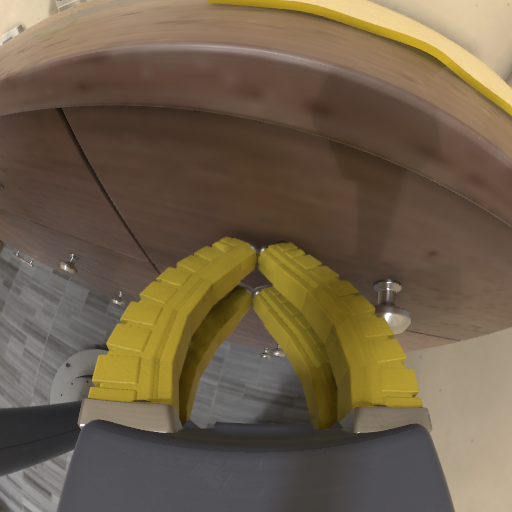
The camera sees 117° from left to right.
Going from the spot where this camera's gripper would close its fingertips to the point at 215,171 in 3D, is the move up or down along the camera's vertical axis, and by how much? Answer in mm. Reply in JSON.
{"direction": "up", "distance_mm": 46}

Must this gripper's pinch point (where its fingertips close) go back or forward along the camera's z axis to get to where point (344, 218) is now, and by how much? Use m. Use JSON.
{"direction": "back", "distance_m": 0.041}

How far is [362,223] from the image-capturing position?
104 millimetres

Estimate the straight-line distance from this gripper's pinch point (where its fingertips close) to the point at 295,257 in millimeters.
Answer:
33

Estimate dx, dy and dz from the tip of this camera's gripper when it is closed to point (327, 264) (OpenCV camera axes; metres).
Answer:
(0.044, -0.005, 0.001)

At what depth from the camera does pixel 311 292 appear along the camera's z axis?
0.100 metres

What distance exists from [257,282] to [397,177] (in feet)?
0.490

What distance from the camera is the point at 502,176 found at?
0.146 feet

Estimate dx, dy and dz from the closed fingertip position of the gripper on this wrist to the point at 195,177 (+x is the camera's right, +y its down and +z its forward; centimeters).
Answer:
(-2.6, -4.6, -4.0)

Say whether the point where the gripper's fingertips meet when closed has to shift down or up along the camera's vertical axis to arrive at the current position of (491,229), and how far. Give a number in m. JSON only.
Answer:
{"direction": "up", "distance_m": 0.022}

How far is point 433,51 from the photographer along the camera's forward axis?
0.061 meters

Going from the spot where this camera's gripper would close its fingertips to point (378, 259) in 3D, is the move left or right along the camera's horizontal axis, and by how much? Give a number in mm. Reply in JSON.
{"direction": "right", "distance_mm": 68}

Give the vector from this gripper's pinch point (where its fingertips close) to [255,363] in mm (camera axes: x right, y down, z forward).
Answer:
(-1, 394, 737)

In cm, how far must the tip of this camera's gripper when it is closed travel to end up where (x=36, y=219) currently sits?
30.2

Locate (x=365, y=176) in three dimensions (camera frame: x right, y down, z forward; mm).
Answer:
(39, -28, 81)

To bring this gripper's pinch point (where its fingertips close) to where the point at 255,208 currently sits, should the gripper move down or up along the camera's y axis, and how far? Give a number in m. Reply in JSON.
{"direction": "up", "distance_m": 0.033}

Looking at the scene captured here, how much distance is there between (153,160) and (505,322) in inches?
12.44

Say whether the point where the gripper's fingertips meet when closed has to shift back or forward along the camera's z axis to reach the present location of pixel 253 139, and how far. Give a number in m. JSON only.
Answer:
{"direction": "back", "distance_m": 0.066}

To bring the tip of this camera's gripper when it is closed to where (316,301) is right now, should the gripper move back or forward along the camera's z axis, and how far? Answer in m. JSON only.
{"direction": "back", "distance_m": 0.050}

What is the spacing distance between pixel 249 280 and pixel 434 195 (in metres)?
0.157
